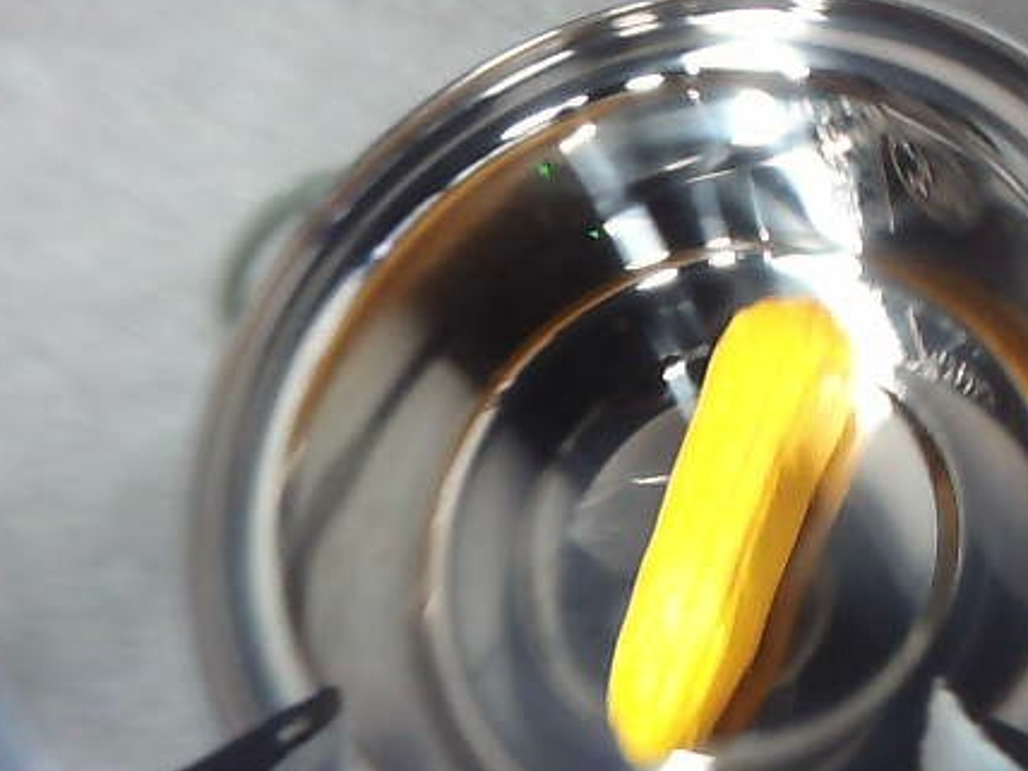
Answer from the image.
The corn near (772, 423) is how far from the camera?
11.4 in
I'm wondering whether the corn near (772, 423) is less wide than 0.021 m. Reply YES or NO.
NO
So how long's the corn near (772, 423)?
5.3 in
